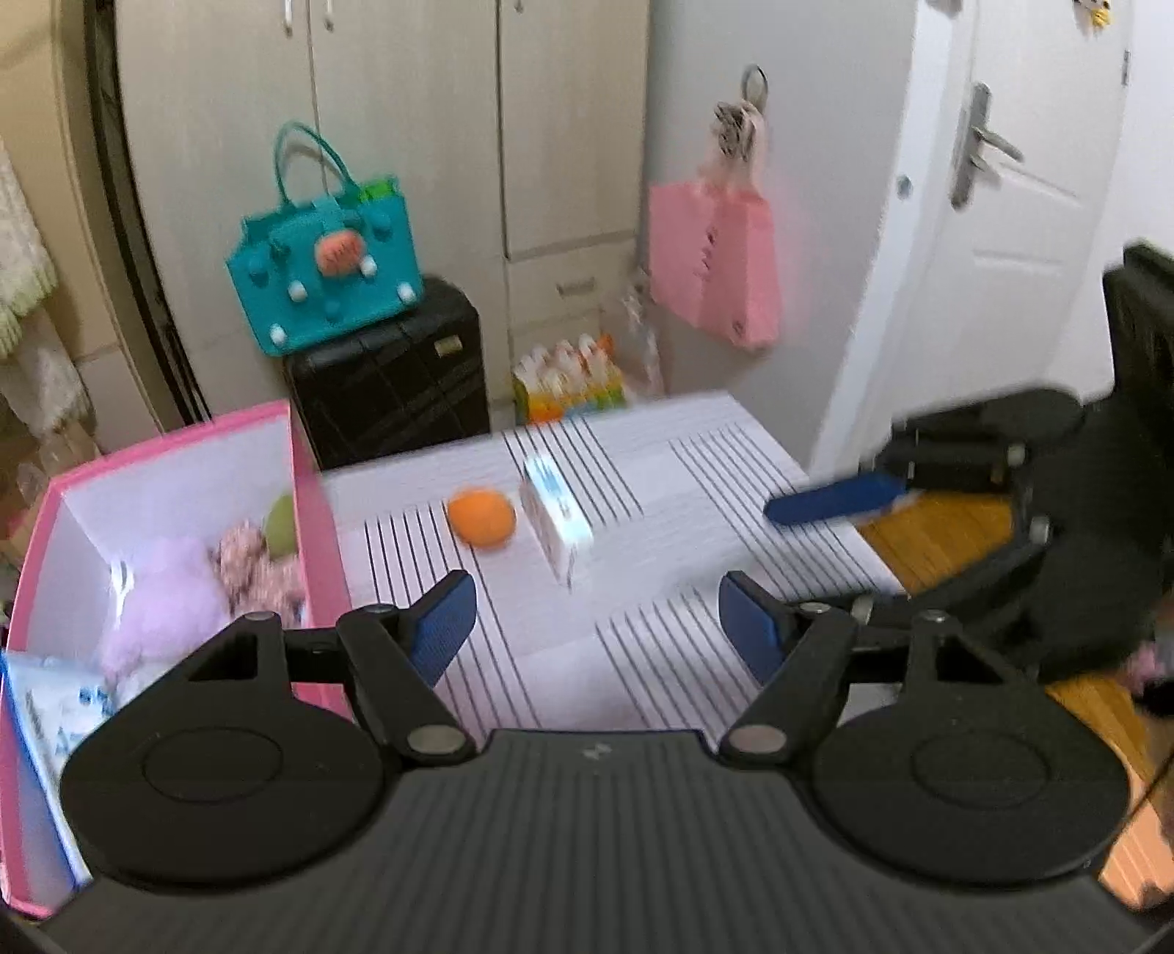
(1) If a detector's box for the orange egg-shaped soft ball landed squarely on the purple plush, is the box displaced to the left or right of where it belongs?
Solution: left
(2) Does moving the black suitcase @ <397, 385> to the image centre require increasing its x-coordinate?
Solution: yes
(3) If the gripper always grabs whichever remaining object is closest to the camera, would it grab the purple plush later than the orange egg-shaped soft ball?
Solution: no
